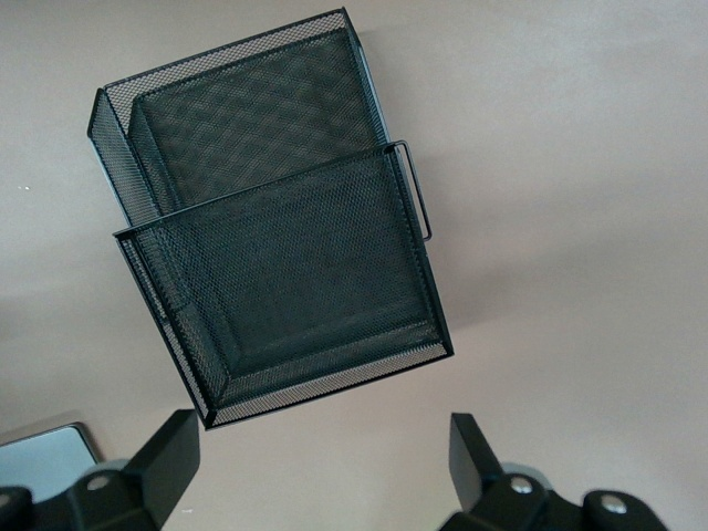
**Question:** For a straight-on approach to the basket at (278, 220), what lateral and vertical repositioning does the gripper need first?
**Answer:** 78 mm to the left / 74 mm up.

**Question:** Tell me the distance from the viewpoint to the basket at (278, 220).
**Answer:** 503 mm.

